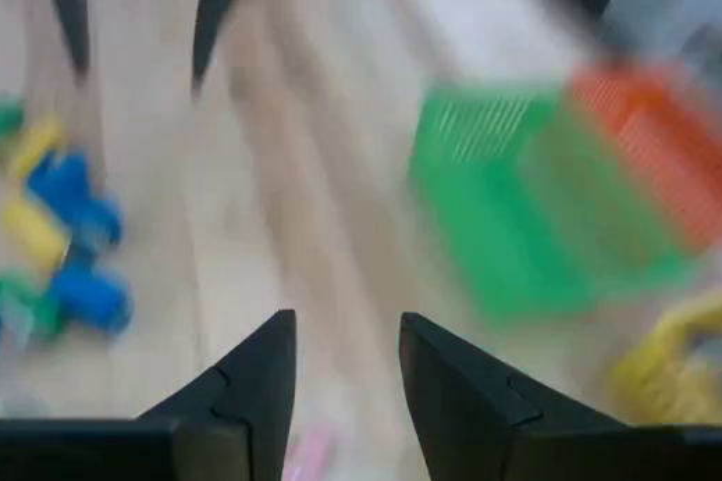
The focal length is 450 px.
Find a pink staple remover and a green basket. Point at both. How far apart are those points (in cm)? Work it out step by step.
Pink staple remover: at (301, 480), depth ≈ 20.4 cm
Green basket: at (561, 242), depth ≈ 31.1 cm
Offset in the image plane ≈ 20.9 cm
Depth offset = 31.1 - 20.4 = 10.7 cm
Total distance = √(offset in the image plane² + depth offset²) = √(20.9² + 10.7²) = 23.5 cm
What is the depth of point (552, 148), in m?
0.317
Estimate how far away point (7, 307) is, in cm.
20.3
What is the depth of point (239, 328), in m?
0.237
